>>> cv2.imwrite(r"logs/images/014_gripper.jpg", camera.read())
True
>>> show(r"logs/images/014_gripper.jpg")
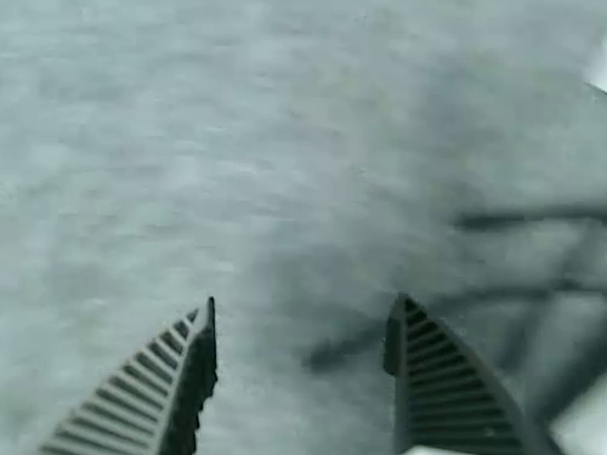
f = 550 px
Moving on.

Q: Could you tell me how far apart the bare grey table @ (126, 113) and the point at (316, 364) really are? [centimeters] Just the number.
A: 11.3
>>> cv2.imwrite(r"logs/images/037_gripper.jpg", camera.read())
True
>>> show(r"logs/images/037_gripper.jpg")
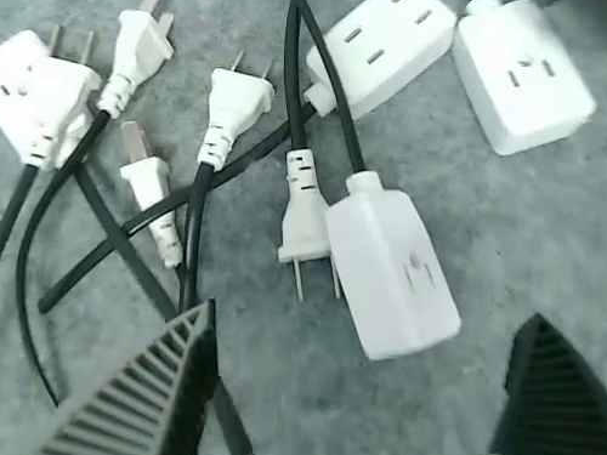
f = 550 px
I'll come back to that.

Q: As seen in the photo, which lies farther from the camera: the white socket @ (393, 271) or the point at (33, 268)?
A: point at (33, 268)
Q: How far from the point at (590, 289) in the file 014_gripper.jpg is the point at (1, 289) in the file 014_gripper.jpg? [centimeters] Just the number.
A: 19.3
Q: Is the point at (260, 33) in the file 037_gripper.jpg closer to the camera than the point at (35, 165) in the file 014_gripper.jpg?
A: No
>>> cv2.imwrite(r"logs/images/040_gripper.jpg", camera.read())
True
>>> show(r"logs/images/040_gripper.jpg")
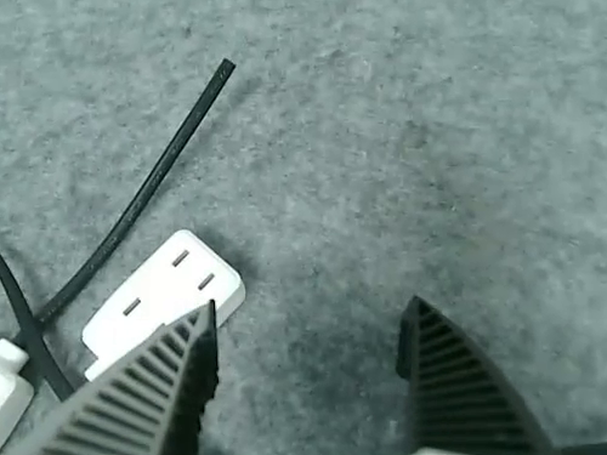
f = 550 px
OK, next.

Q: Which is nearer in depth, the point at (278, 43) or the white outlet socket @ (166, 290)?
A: white outlet socket @ (166, 290)
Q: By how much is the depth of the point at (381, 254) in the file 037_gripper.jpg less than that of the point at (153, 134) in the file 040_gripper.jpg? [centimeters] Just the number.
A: 5.1
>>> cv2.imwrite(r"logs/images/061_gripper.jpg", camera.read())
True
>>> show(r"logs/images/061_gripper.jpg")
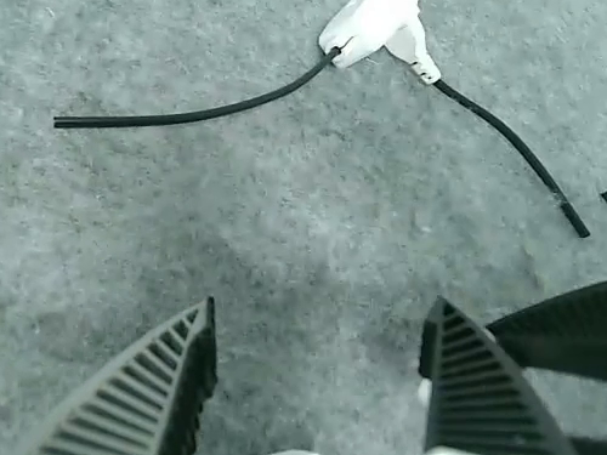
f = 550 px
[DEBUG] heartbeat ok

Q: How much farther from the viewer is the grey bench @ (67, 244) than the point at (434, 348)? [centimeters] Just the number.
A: 7.2
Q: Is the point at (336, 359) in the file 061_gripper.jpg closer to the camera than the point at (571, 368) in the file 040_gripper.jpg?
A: No
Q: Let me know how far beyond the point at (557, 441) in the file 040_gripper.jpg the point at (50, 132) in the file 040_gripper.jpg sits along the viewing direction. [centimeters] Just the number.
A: 4.6
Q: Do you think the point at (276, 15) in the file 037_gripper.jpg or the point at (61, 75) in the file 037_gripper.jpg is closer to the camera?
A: point at (61, 75) in the file 037_gripper.jpg
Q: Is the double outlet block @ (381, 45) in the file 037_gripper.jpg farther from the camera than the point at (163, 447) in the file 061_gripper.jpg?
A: Yes
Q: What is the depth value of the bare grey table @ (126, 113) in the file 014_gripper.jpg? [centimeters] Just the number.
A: 19.9
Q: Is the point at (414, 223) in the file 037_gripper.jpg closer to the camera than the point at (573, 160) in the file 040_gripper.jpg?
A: Yes
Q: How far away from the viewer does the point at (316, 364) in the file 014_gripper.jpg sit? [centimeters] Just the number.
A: 17.4
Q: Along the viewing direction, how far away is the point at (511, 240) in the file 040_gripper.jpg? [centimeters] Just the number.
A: 20.1
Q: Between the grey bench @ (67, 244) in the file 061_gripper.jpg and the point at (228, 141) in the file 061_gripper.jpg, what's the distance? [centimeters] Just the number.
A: 7.6
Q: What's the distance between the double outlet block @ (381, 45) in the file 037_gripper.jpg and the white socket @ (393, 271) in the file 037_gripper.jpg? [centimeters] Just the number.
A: 8.2
